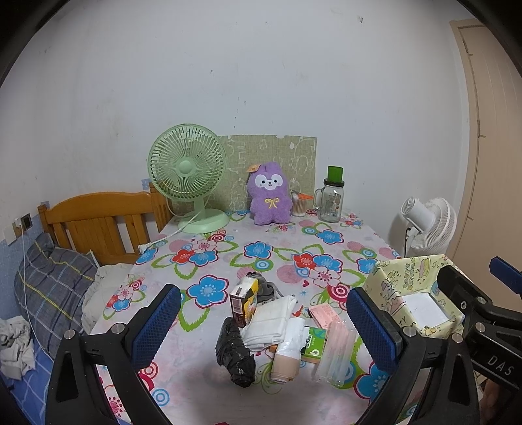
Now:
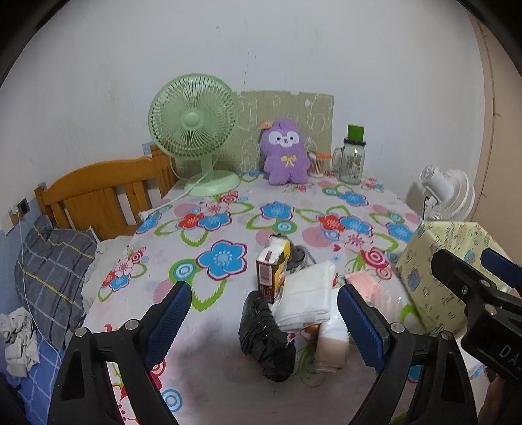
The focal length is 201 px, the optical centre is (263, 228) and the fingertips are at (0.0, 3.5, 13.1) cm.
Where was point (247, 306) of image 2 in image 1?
[222, 328]
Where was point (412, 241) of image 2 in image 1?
[369, 278]
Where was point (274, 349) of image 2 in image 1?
[238, 360]
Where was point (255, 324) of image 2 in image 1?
[226, 342]
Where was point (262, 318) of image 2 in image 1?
[231, 338]
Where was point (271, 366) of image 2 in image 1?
[236, 372]
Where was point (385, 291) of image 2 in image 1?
[342, 321]
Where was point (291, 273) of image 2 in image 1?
[262, 304]
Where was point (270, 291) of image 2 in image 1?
[242, 318]
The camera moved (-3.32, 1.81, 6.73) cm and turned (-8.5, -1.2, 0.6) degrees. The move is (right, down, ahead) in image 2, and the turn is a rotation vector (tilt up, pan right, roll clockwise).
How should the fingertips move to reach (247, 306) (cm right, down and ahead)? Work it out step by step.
Same point in image 1: (222, 328)
Lens distortion: too large to triangulate
Depth by eye ≈ 21.3 cm
Right of the camera ≈ -1.8 cm
Down from the camera ≈ 8.7 cm
Offset = (right, down, depth) − fingertips = (-1.8, 8.7, 21.3) − (0.0, 3.5, 13.1) = (-1.8, 5.2, 8.2) cm
Between the fingers? no
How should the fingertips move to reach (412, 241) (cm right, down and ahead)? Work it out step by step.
Same point in image 1: (369, 278)
Lens distortion: too large to triangulate
Depth by eye ≈ 23.2 cm
Right of the camera ≈ 21.6 cm
Down from the camera ≈ 1.9 cm
Offset = (right, down, depth) − fingertips = (21.6, 1.9, 23.2) − (0.0, 3.5, 13.1) = (21.6, -1.6, 10.1) cm
Between the fingers? no
